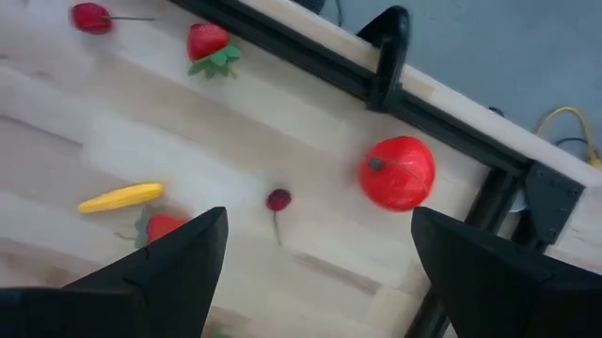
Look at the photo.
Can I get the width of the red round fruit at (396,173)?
5.6 centimetres

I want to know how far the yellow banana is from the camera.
23.7 centimetres

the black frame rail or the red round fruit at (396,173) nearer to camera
The red round fruit

